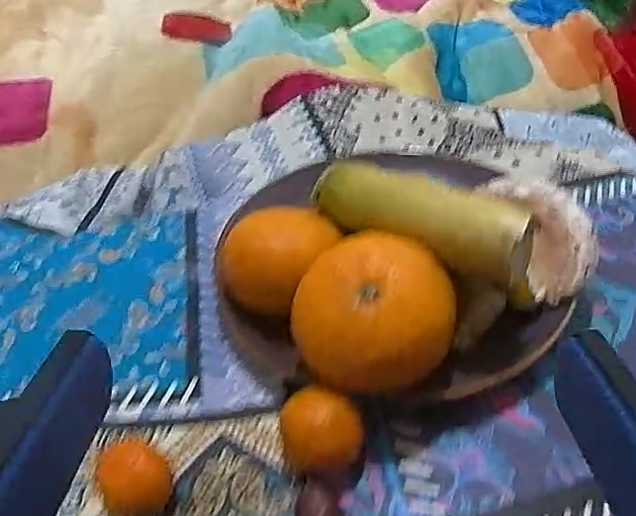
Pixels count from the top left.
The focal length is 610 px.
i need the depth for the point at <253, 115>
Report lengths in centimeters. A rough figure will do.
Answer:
The depth is 52 cm.
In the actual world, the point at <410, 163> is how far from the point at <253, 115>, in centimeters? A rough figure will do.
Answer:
Roughly 19 cm in a straight line.
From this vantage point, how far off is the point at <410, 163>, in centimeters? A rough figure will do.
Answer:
39 cm, roughly.
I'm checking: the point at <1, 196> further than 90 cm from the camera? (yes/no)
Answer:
no
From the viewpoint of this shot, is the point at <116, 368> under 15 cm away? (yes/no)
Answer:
no
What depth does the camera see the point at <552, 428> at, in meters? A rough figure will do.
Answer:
Approximately 0.25 m.
